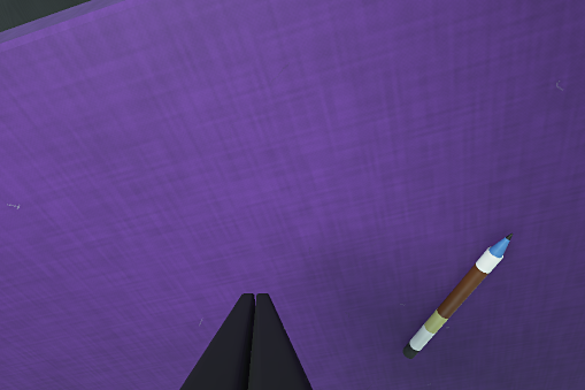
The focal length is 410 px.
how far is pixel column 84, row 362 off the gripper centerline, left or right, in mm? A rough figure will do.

111 millimeters left or so.

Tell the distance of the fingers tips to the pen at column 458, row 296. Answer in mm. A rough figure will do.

122 millimeters, roughly.

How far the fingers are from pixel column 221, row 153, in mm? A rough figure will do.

roughly 57 millimeters

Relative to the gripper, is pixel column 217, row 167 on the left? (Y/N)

Y.

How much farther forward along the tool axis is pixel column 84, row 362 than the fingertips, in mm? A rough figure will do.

Around 48 millimeters forward.

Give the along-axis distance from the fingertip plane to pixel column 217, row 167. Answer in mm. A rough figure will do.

That'd be 50 millimeters.

